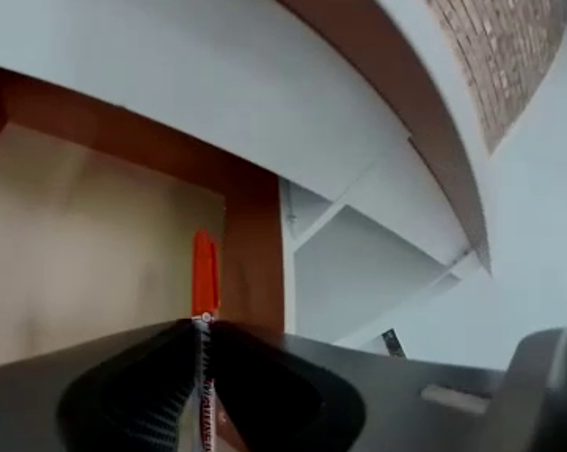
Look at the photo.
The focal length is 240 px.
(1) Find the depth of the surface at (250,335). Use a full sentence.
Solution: The distance from the camera to the surface at (250,335) is 89 mm.
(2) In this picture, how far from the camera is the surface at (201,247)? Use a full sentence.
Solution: Along the camera's viewing axis, the surface at (201,247) is 124 mm out.
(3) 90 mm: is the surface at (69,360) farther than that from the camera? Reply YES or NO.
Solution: NO
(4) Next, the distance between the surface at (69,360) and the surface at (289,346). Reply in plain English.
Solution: Straight-line distance, the surface at (69,360) to the surface at (289,346): 70 mm.
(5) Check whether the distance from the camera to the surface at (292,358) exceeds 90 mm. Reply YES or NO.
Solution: NO
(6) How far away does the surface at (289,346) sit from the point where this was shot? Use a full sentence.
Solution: The surface at (289,346) has a depth from the camera of 79 mm.
